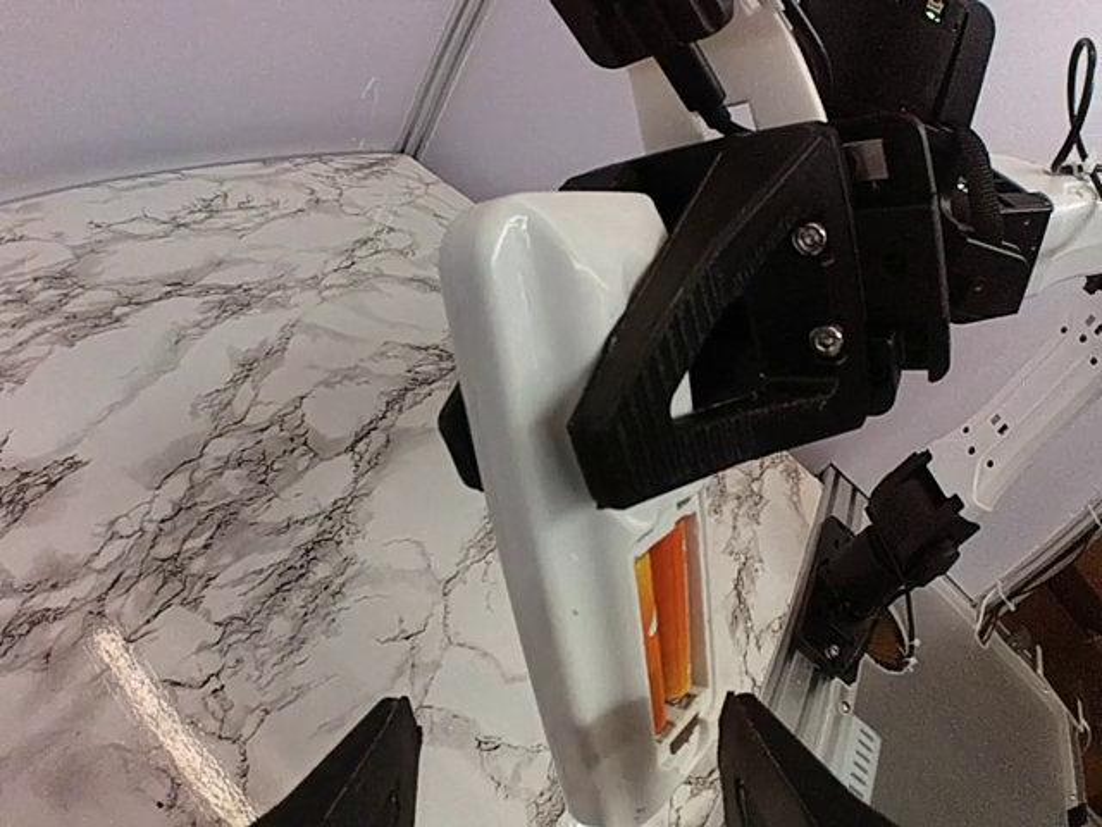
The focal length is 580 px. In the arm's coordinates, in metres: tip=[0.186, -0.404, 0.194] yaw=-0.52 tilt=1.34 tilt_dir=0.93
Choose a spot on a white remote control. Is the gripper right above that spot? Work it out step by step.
White remote control: at (519, 381)
Spot straight below the gripper: (567, 727)
Offset right in the picture ≈ -0.030 m
Offset up in the picture ≈ 0.027 m
Picture right, in the arm's axes = (cos(yaw), sin(yaw)) = (cos(-0.52), sin(-0.52)) = (0.868, -0.497)
Picture up, in the arm's axes = (-sin(yaw), cos(yaw)) = (0.497, 0.868)
Move = offset right × picture right + offset up × picture up = -0.030 × (0.868, -0.497) + 0.027 × (0.497, 0.868) = (-0.013, 0.038) m
Target = tip + move = (0.186, -0.404) + (-0.013, 0.038) = (0.173, -0.366) m
Length of the move = √((-0.013)² + 0.038²) = 0.040 m
Lined up (within 0.02 m)? 0.040 ≥ 0.02, so no
